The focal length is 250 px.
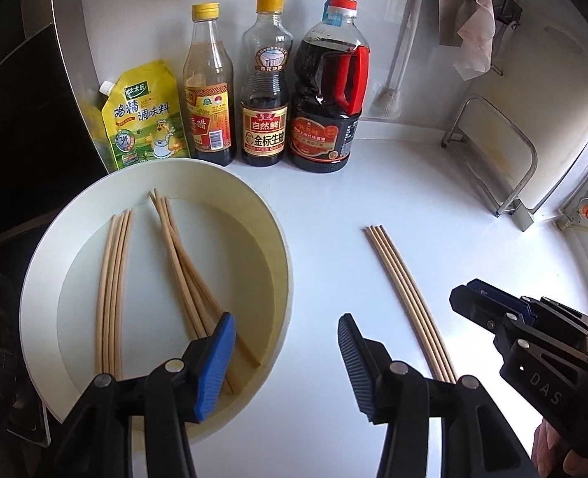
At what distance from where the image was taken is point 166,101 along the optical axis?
0.293 m

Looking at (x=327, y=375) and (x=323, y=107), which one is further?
(x=323, y=107)

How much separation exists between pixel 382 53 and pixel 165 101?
0.350 m

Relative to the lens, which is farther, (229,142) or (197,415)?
(229,142)

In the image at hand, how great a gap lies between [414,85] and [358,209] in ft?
0.952

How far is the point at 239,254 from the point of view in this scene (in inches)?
10.09

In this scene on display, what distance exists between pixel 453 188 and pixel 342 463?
1.542 feet

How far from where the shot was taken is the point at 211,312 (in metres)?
0.215

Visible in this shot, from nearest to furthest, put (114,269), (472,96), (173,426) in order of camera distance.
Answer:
(173,426)
(114,269)
(472,96)

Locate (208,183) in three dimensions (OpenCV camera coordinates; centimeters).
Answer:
(-9.5, -6.3, 26.7)

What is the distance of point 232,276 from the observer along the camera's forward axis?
0.242 metres

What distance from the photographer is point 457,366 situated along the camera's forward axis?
22.3cm

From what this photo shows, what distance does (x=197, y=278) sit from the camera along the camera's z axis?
22.5cm

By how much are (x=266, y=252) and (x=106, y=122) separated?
1.041 feet

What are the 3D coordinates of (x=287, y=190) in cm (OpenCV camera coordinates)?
(-0.9, -6.7, 34.8)

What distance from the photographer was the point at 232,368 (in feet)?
0.624

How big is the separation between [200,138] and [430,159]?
0.432 meters

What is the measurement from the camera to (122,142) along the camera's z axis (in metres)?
0.300

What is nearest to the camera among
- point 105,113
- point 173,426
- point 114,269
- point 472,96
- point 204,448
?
point 173,426

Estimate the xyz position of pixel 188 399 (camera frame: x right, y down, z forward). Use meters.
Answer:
(-0.033, 0.049, 0.061)

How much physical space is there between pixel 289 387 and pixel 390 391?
0.168m

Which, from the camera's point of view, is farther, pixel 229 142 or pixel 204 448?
pixel 229 142

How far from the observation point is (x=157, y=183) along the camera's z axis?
26.9 centimetres
